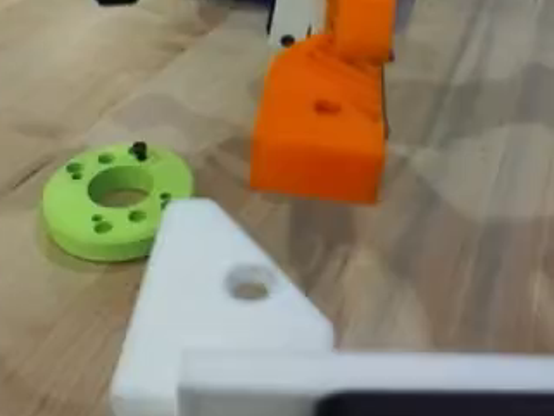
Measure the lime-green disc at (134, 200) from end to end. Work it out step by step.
True span ≈ 8.3 cm
Opposite edges: (44, 213), (193, 192)
Apparent span = √((193 - 44)² + (213 - 192)²) = 150 px
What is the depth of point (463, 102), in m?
0.528
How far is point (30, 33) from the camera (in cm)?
55.1
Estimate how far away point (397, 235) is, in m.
0.395
